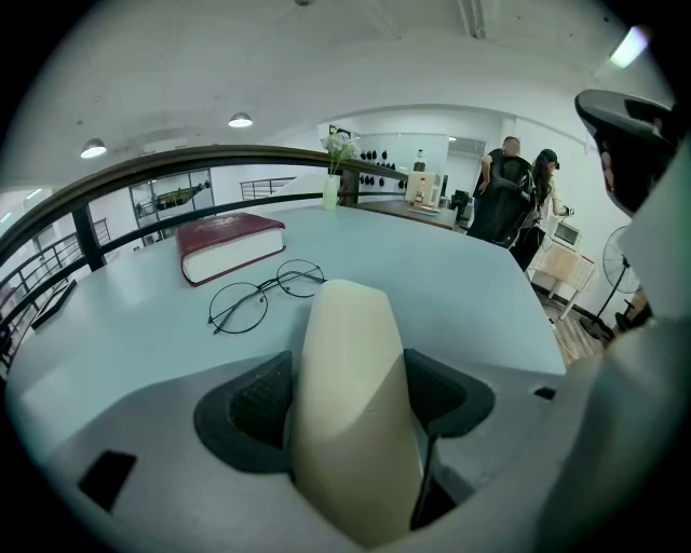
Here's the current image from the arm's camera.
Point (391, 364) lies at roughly 83mm from the camera.
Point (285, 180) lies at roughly 3741mm from the camera.
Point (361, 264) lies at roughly 241mm from the camera.
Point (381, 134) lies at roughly 3261mm from the camera.
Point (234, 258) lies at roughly 203mm from the camera.
